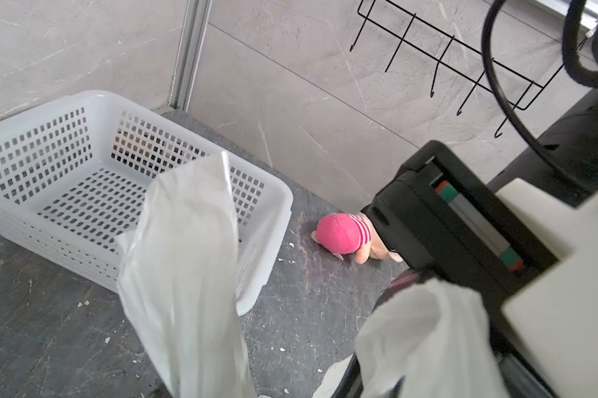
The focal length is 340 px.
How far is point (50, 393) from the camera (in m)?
0.329
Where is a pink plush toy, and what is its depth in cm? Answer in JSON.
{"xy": [345, 232], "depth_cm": 62.1}
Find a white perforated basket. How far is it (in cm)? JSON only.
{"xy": [57, 170], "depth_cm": 50.2}
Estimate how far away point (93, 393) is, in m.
0.343
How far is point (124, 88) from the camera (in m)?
0.688
